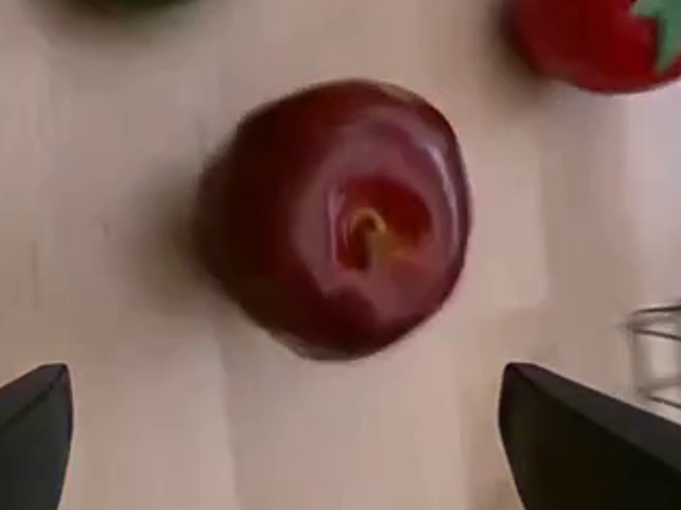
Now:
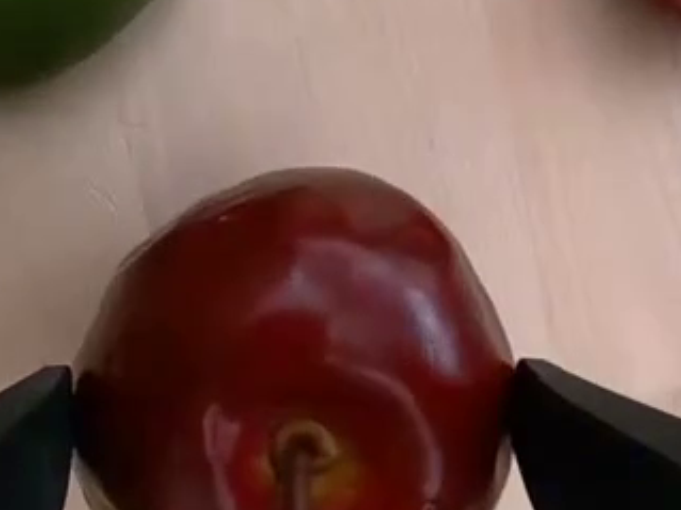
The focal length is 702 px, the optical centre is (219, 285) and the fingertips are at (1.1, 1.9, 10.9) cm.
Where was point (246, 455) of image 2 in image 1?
[341, 220]
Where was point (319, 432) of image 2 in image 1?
[375, 216]
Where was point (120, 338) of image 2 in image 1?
[243, 160]
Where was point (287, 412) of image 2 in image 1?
[359, 201]
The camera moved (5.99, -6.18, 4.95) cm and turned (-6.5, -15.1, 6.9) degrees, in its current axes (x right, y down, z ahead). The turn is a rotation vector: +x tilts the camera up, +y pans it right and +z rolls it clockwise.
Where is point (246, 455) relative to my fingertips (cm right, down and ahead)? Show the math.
Same point in image 1: (341, 220)
Lens distortion: small
Without the rotation = (341, 220) rotated by (6.5, 15.1, -6.9) degrees = (535, 101)
Disparity in y = 101 - 455 = -354 px
Pixels from centre = 101 - 285 = -184 px
Depth = (focal length * move down - pixels from centre * move ahead) / disparity = (702 * (-6.18) - (-184) * 4.95) / (-354) = (-4338.36 - (-910.8)) / (-354) = -3427.56 / (-354) = 9.7 cm
Right of the camera = (x - centre x) * depth / focal length = (246 - 219) * 9.7 / 702 = 0.4 cm
Down from the camera = (y - centre y) * depth / focal length = (455 - 285) * 9.7 / 702 = 2.3 cm
Offset = (right, down, depth) - fingertips = (0.4, 2.3, 9.7) - (1.1, 1.9, 10.9) = (-0.7, 0.4, -1.2) cm
Would the fingertips close on that exact spot? yes
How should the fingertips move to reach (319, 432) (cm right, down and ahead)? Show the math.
Same point in image 1: (375, 216)
Lens distortion: small
Without the rotation = (375, 216) rotated by (6.5, 15.1, -6.9) degrees = (576, 90)
Disparity in y = 90 - 432 = -342 px
Pixels from centre = 90 - 285 = -195 px
Depth = (focal length * move down - pixels from centre * move ahead) / disparity = (702 * (-6.18) - (-195) * 4.95) / (-342) = (-4338.36 - (-965.25)) / (-342) = -3373.11 / (-342) = 9.9 cm
Right of the camera = (x - centre x) * depth / focal length = (319 - 219) * 9.9 / 702 = 1.4 cm
Down from the camera = (y - centre y) * depth / focal length = (432 - 285) * 9.9 / 702 = 2.1 cm
Offset = (right, down, depth) - fingertips = (1.4, 2.1, 9.9) - (1.1, 1.9, 10.9) = (0.3, 0.2, -1.0) cm
Would the fingertips close on that exact spot? yes
